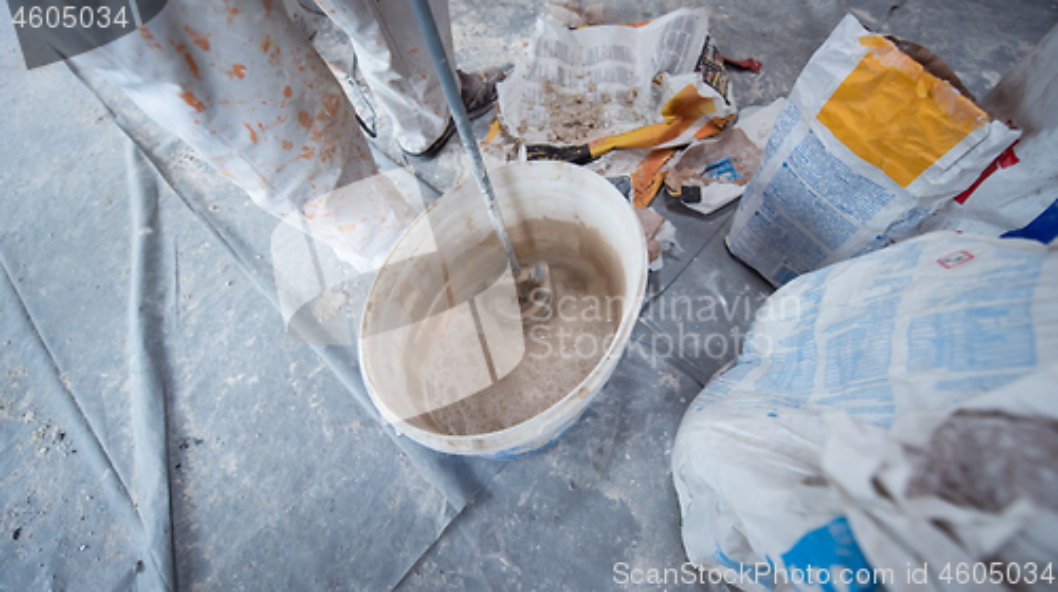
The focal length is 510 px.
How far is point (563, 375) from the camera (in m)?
1.241
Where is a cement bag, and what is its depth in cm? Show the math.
Position in the image: (858, 157)
Endpoints: (741, 259), (946, 83)
Size in pixels = √((946 − 741)² + (259 − 83)²) = 270 px
Actual size ≈ 47.9 cm
Depth = focal length × actual size ÷ size in pixels = 510 × 47.9 ÷ 270 = 90.5 cm
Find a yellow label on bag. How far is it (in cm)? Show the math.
Position in the image: (898, 113)
Endpoints: (838, 87), (961, 140)
Size in pixels = √((961 − 838)² + (140 − 87)²) = 134 px
Actual size ≈ 21.9 cm
Depth = focal length × actual size ÷ size in pixels = 510 × 21.9 ÷ 134 = 83.4 cm
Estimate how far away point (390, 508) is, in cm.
122.2
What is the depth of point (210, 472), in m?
1.305
